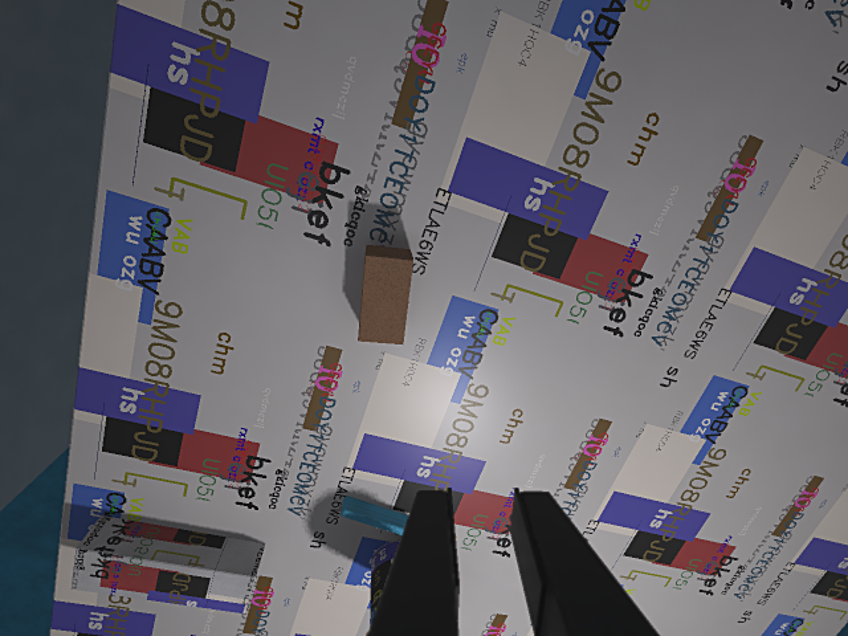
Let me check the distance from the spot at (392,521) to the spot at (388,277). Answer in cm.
22.3
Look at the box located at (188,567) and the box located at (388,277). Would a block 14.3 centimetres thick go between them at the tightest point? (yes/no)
Yes.
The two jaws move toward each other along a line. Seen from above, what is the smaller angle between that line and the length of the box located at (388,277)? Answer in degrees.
83
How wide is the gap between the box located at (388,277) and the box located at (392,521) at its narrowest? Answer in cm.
15.9
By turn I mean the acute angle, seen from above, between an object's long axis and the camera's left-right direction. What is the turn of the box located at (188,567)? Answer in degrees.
19
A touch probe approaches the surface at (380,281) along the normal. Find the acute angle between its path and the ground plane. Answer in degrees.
90
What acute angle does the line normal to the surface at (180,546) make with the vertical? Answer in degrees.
90
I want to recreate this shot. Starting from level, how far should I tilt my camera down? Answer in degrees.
69
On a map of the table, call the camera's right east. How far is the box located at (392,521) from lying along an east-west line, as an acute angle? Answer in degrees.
27
